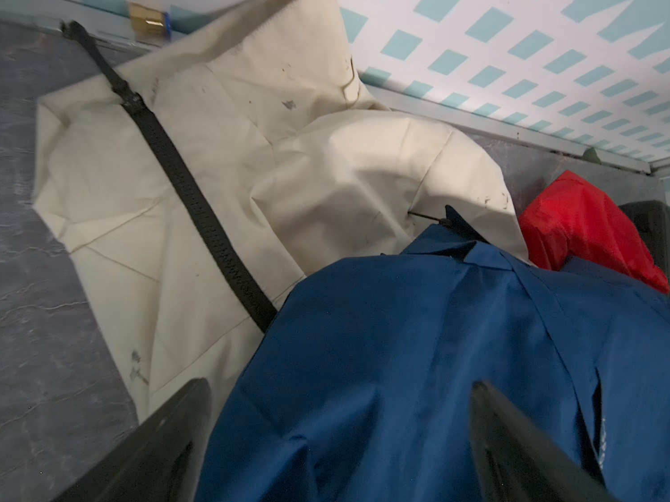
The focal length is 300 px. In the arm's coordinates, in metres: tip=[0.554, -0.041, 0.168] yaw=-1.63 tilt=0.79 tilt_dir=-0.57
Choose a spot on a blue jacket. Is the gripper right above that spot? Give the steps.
Blue jacket: pixel (342, 423)
Where the gripper would land: (250, 337)
Error right in the image ≈ 0.014 m
Error up in the image ≈ -0.016 m
Image right, in the arm's axes = (cos(yaw), sin(yaw)) = (cos(-1.63), sin(-1.63)) = (-0.059, -0.998)
Image up, in the arm's axes = (-sin(yaw), cos(yaw)) = (0.998, -0.059)
Move = error right × image right + error up × image up = 0.014 × (-0.059, -0.998) + (-0.016) × (0.998, -0.059) = (-0.017, -0.013) m
New position = tip + move = (0.554, -0.041) + (-0.017, -0.013) = (0.537, -0.054) m
Distance to move = √((-0.017)² + (-0.013)²) = 0.021 m
Lined up (within 0.02 m)? 0.021 ≥ 0.02, so no
